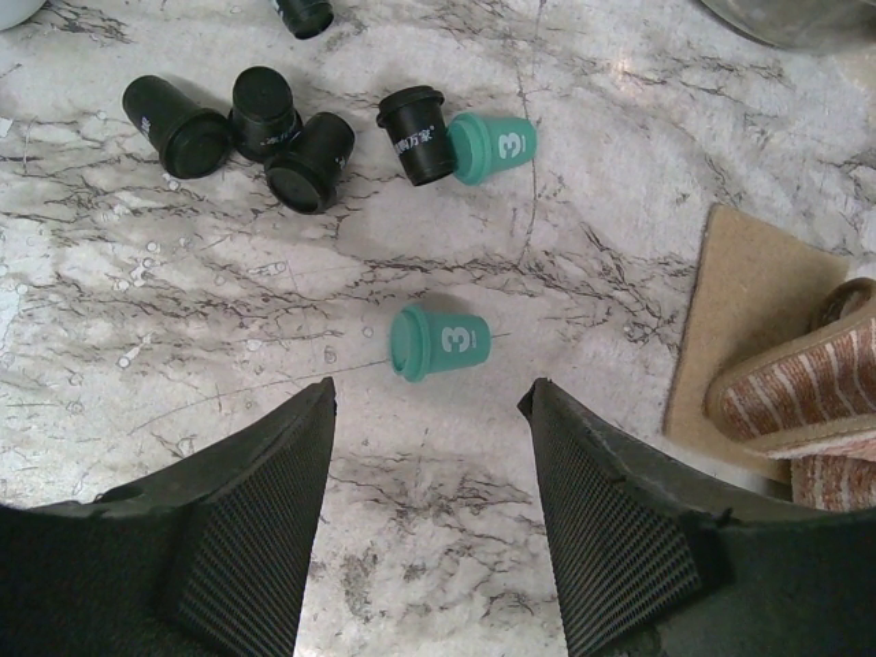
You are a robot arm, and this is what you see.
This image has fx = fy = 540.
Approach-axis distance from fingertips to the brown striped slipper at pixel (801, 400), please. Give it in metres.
0.071 m
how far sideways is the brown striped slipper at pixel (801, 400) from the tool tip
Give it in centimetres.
right by 19.6 cm
